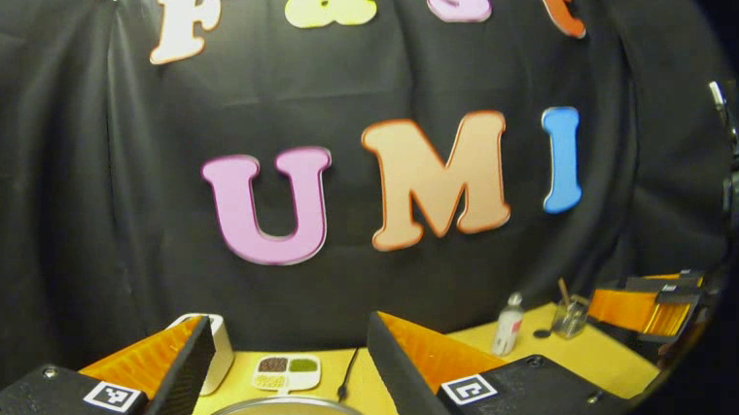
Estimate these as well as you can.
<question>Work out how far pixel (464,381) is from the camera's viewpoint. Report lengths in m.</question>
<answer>Approx. 0.082 m</answer>
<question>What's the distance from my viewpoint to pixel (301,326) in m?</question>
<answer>Approx. 0.718 m</answer>
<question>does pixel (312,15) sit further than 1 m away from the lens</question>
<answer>No</answer>
